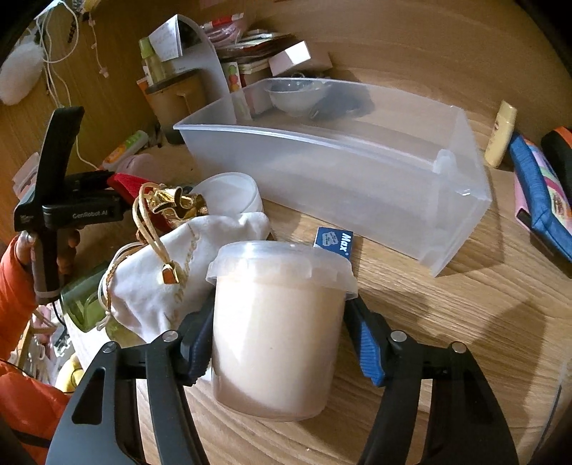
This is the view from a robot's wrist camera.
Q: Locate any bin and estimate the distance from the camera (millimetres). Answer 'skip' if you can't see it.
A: [357, 171], 116 mm
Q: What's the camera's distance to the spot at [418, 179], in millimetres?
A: 92 mm
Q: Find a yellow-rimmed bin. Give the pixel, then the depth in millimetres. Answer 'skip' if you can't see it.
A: skip
